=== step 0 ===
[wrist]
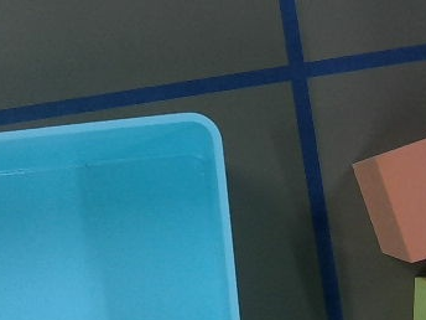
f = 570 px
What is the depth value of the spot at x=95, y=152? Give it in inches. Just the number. 13
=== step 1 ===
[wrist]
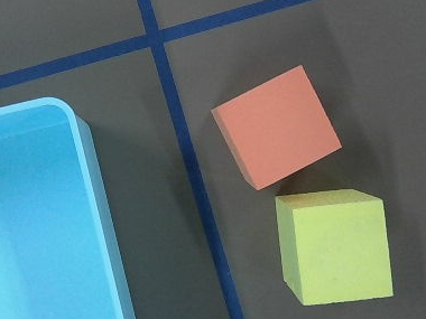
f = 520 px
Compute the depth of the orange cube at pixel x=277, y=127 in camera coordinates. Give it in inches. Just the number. 14
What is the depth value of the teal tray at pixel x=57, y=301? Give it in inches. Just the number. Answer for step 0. 15
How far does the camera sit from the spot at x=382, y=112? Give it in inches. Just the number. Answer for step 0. 15
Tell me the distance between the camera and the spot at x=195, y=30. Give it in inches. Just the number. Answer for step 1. 15
